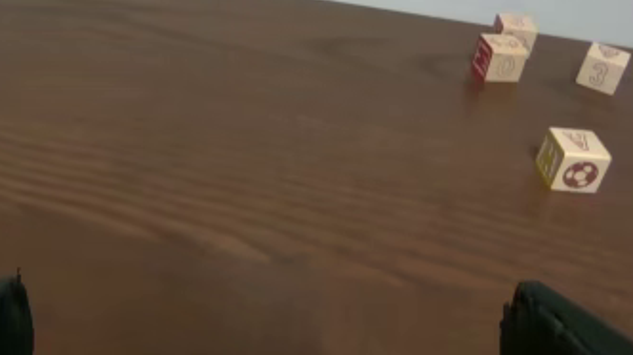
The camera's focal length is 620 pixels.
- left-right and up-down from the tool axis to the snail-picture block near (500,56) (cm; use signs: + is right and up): 18.4, -11.9
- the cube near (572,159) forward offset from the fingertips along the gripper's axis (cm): 25.5
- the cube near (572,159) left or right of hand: right
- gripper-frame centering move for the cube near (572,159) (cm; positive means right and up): 18.7, -13.3
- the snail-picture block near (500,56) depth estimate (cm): 49.6
